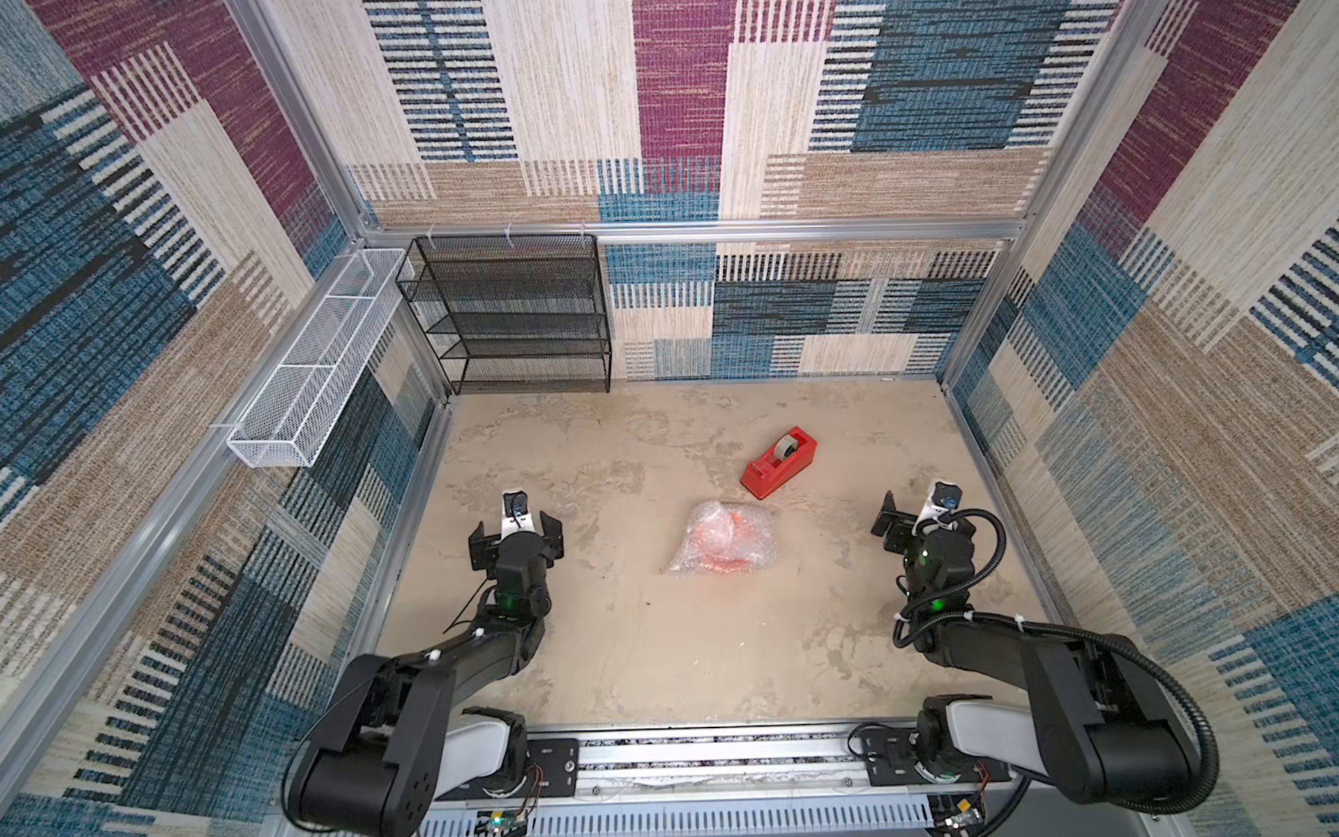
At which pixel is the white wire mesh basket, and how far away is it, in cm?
(293, 416), 72.1 cm
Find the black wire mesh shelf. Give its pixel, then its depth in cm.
(508, 314), 111.8 cm
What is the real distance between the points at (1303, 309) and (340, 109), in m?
1.24
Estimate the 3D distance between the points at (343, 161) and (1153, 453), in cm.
130.1
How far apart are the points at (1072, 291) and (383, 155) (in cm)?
114.8
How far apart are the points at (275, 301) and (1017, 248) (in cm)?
123.3
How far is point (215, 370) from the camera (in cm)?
65.7
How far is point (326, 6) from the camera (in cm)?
70.7
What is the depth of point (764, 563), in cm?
87.9
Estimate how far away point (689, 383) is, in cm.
125.5
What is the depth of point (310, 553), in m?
0.82
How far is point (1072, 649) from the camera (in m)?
0.49
